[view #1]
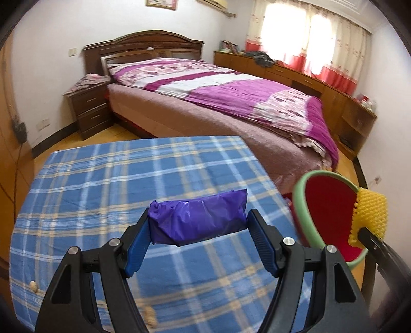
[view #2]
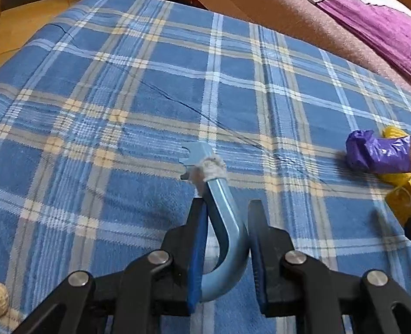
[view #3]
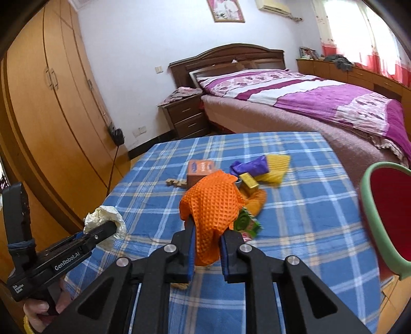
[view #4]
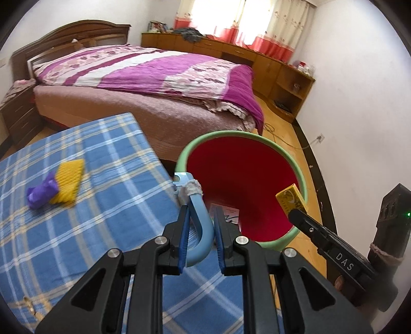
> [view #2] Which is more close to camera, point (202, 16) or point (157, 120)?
Point (157, 120).
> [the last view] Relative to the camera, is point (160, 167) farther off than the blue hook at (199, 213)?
Yes
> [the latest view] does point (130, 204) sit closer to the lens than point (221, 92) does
Yes
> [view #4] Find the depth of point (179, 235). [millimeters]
80 mm from the camera.
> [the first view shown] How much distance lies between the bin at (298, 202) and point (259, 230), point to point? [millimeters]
Approximately 203 mm.
